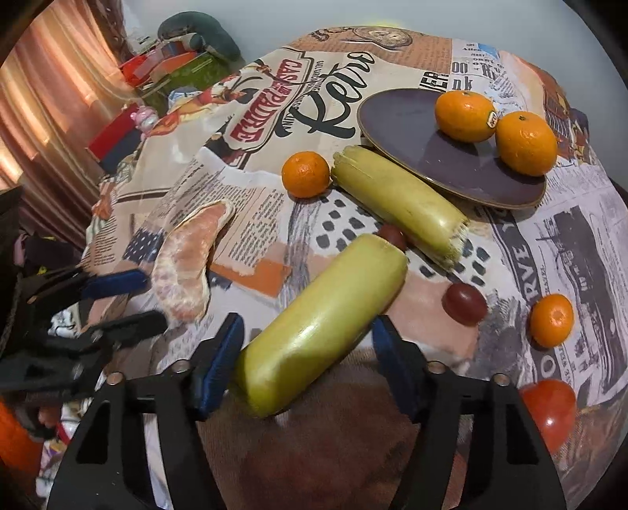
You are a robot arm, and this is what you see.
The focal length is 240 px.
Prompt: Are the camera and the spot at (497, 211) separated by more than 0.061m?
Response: Yes

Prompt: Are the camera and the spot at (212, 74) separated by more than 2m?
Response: No

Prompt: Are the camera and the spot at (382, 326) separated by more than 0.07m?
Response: Yes

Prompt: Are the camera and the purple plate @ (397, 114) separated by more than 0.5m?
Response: No

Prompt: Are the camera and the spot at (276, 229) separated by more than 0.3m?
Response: No

